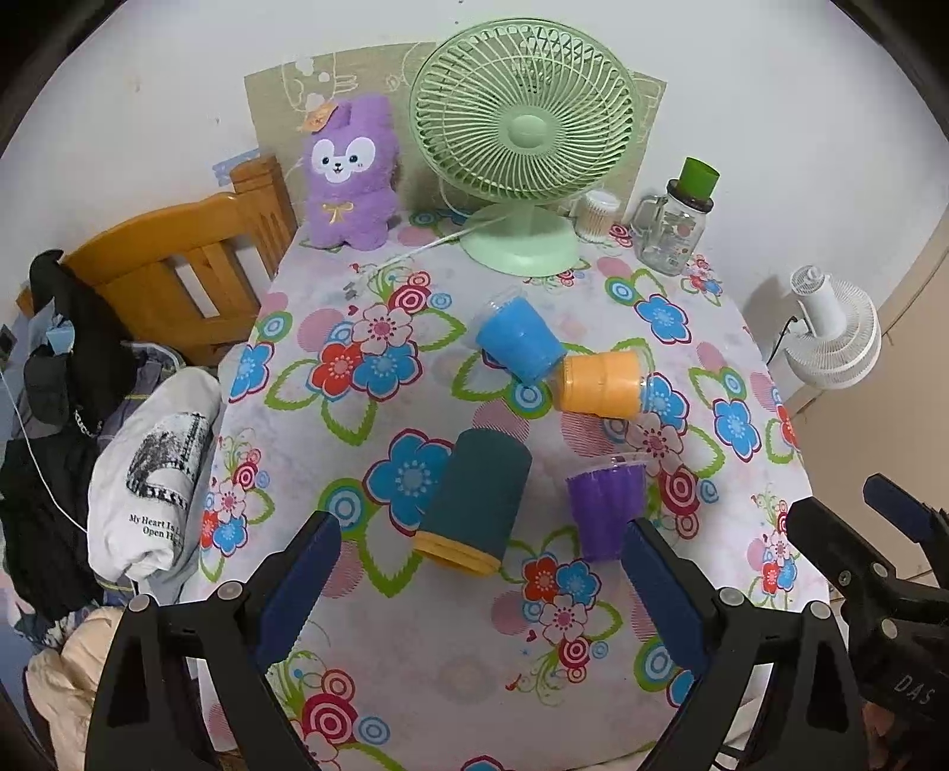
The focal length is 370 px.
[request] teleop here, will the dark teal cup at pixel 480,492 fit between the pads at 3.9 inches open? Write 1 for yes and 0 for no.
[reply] 1
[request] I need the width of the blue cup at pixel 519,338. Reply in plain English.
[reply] Probably around 3.0 inches.
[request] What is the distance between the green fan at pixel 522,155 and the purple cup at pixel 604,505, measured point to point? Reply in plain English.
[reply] It comes to 12.2 inches.
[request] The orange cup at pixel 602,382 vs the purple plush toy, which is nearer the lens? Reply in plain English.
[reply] It's the orange cup.
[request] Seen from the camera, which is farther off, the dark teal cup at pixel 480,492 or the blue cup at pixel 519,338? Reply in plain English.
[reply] I think the blue cup.
